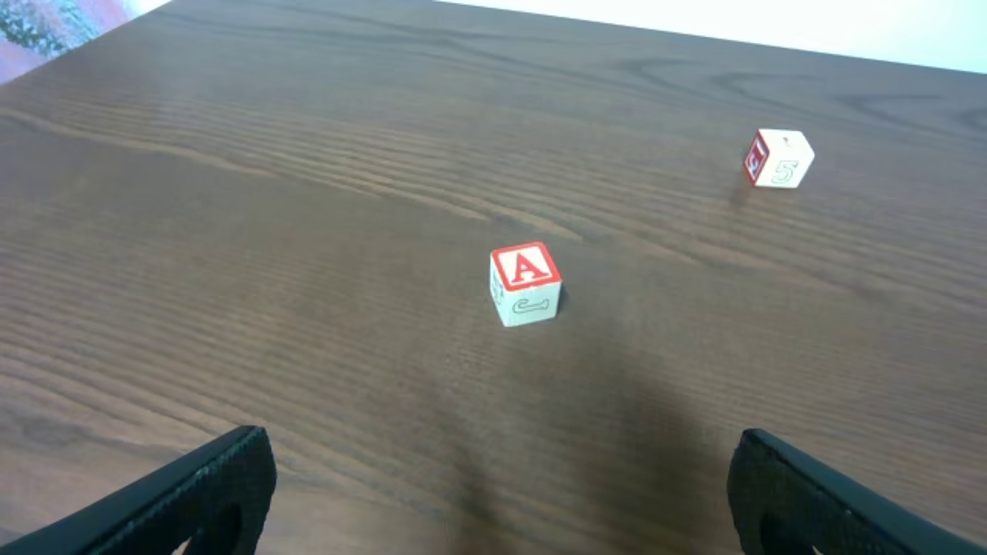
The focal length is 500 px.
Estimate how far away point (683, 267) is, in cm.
30.1
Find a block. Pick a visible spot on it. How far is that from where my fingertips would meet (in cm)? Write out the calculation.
Where the fingertips would meet: at (492, 455), depth ≈ 9.5 cm
Block: at (526, 279), depth ≈ 25.2 cm
Ahead = object depth - fingertip depth = 25.2 - 9.5 = 15.7 cm
Right of the fingertips ≈ 1.5 cm
Down from the fingertips ≈ -3.3 cm
Straight-line distance = √(ahead² + right² + down²) = √(15.7² + 1.5² + (-3.3)²) = 16.1 cm
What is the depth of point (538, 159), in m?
0.37
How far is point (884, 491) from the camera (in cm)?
21.5
